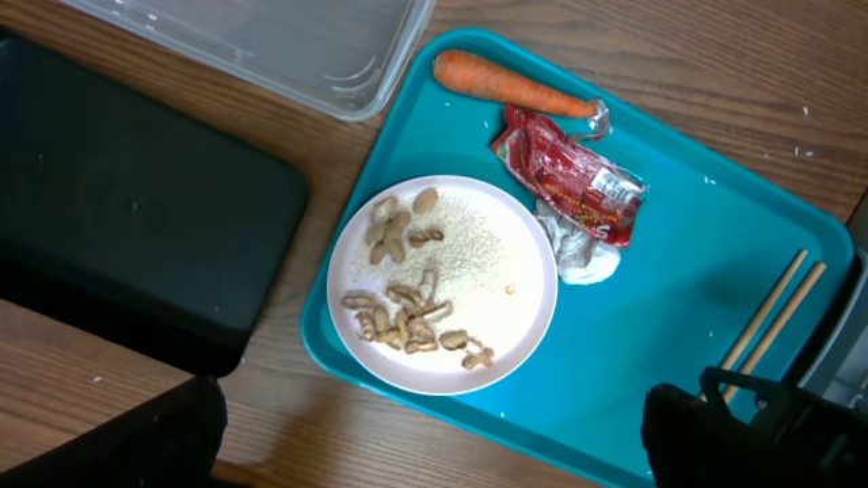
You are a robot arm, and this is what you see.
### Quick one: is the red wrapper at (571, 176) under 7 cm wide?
yes

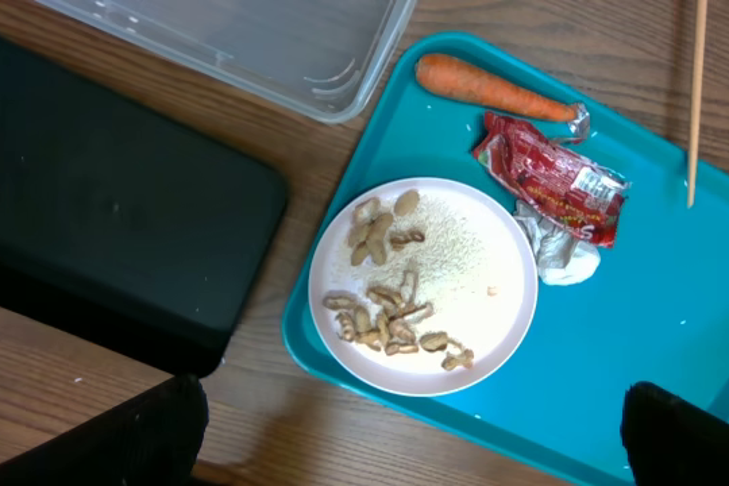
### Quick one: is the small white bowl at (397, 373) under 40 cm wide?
yes

